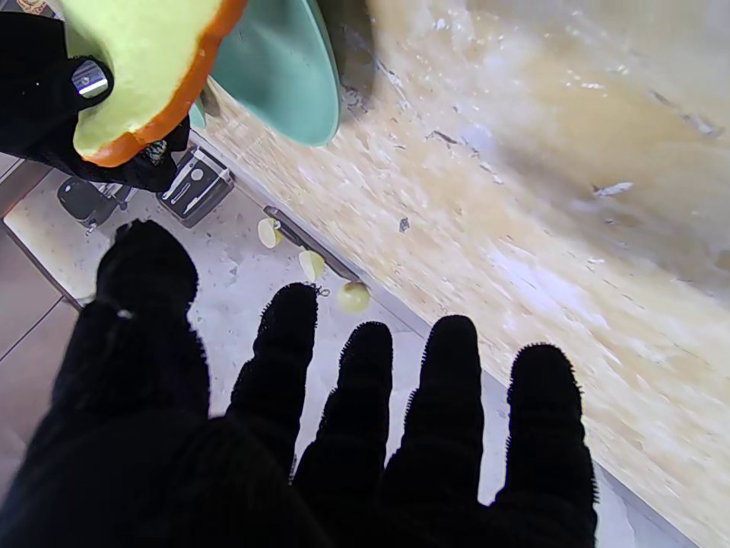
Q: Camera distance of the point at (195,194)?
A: 62.5 cm.
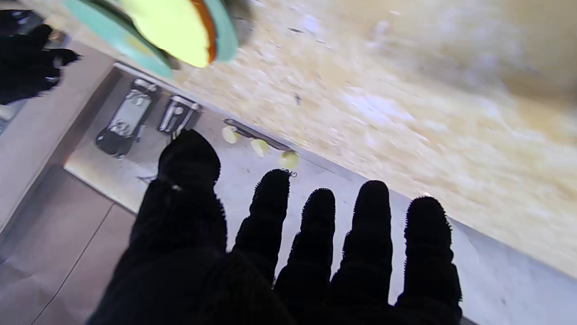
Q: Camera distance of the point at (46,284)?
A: 58.6 cm.
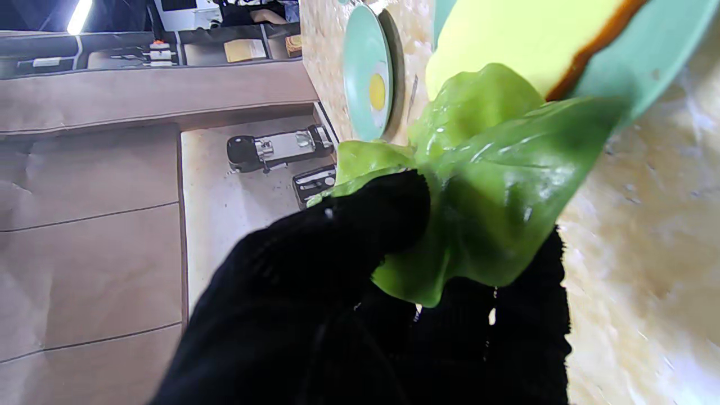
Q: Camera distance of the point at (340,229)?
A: 7.0 cm.
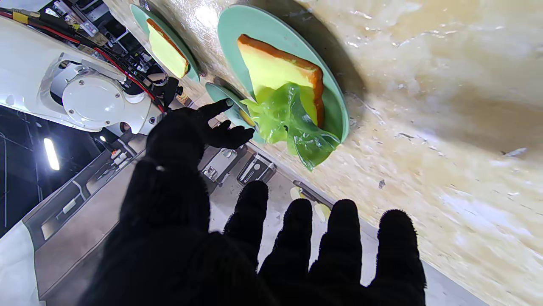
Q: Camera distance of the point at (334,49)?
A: 18.1 cm.
